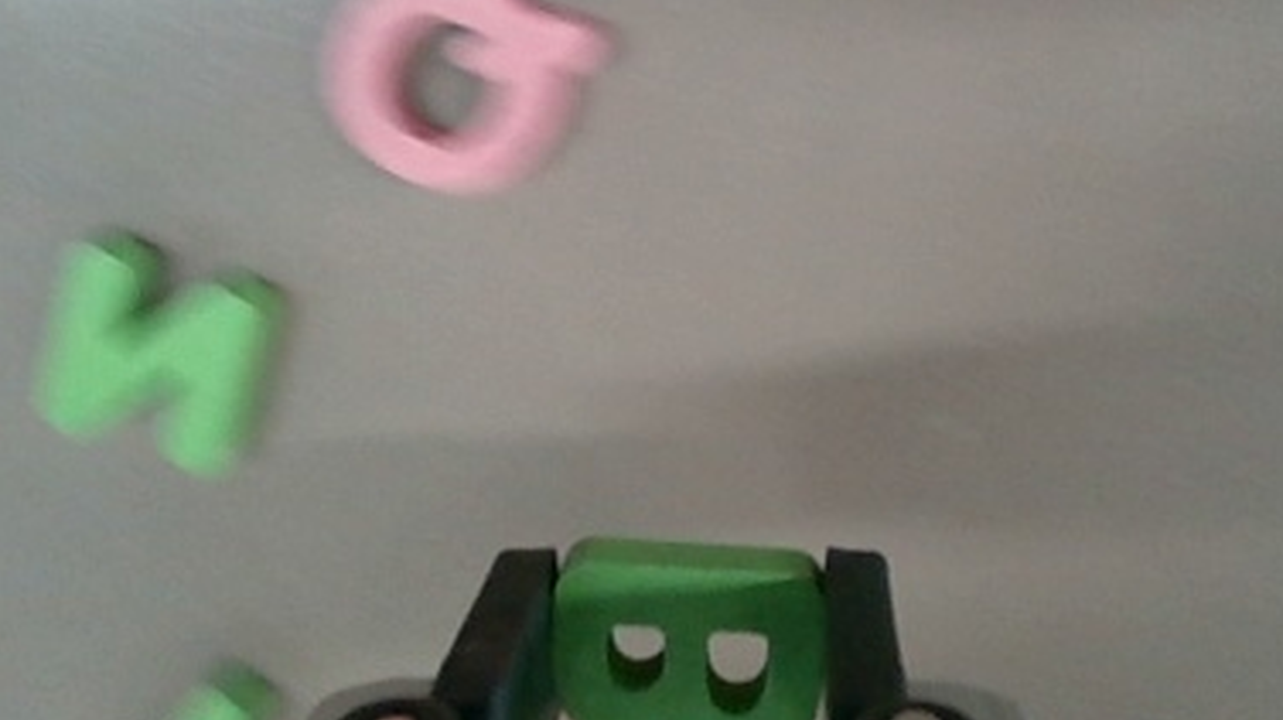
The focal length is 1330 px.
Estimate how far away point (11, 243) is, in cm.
21.1
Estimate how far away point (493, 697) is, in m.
0.126
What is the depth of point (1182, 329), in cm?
20.8
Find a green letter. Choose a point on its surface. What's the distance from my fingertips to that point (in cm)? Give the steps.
Where the fingertips would meet: at (685, 675), depth ≈ 16.4 cm
Green letter: at (192, 349), depth ≈ 20.7 cm
Ahead = object depth − fingertip depth = 20.7 − 16.4 = 4.3 cm
Right of the fingertips ≈ -8.0 cm
Down from the fingertips ≈ -3.5 cm
Straight-line distance = √(ahead² + right² + down²) = √(4.3² + (-8.0)² + (-3.5)²) = 9.7 cm
